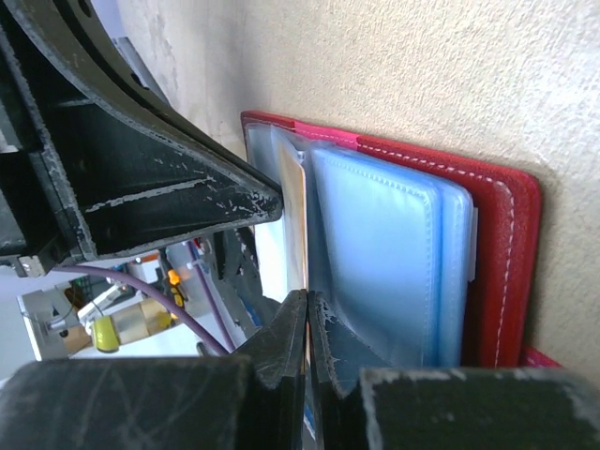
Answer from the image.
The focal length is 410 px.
Is the spot at pixel (67, 198) nearer the camera than the spot at pixel (223, 58), or is it the reverse?

spot at pixel (67, 198)

How far apart are the spot at pixel (379, 231) and the spot at pixel (223, 58) in real space, point to point in metres?

0.151

Order the spot at pixel (379, 231) and the spot at pixel (256, 320) by distance to the camera: which is closest?

spot at pixel (379, 231)

